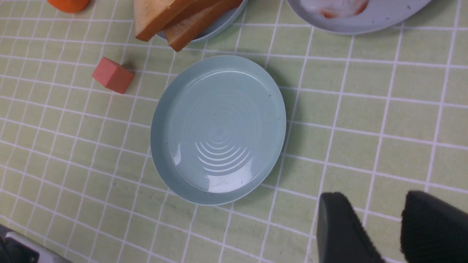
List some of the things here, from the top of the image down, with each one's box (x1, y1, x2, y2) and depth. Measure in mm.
1. bread slice: [164, 0, 242, 52], 430 mm
2. gray plate: [287, 0, 431, 35], 363 mm
3. light blue plate: [156, 0, 248, 43], 434 mm
4. light blue plate: [150, 56, 286, 205], 419 mm
5. red block: [92, 57, 134, 94], 471 mm

